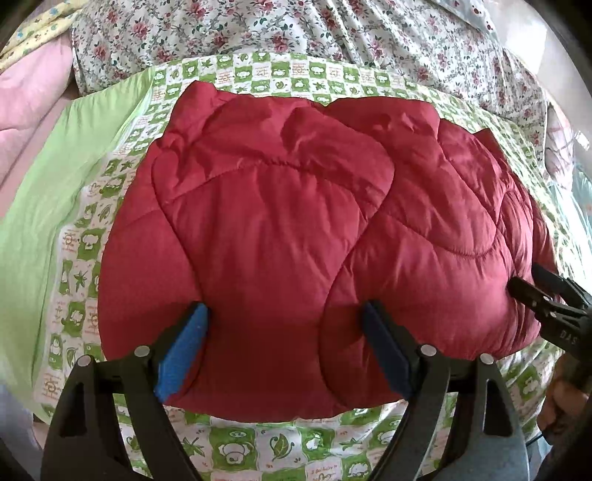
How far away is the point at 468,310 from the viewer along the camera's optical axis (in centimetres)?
9.7

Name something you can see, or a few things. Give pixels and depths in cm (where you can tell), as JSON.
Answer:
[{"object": "plain light-green sheet", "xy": [37, 222]}, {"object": "floral quilt", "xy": [296, 37]}, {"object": "red padded jacket", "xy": [296, 222], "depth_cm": 12.6}, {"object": "pink blanket", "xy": [30, 85]}, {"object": "green-and-white checked sheet", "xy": [259, 451]}]

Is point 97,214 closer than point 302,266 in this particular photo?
No

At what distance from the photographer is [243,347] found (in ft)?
0.33

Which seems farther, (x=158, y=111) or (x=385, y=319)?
(x=158, y=111)

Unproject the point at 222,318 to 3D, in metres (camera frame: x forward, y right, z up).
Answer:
(0.106, -0.031, -0.038)

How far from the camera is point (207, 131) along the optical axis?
161 millimetres

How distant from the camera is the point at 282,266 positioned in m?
0.11

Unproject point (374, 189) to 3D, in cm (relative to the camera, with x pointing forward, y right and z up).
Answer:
(13.9, 5.9, 3.4)

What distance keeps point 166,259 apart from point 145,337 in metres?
0.05

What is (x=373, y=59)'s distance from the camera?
0.39 meters

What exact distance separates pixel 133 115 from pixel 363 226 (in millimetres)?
505

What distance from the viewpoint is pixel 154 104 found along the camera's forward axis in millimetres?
376

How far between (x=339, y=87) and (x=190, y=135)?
386 millimetres

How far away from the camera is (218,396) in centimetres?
9.4

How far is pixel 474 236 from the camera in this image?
11.8 centimetres

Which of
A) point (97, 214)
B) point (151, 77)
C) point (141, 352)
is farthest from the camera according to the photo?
point (151, 77)
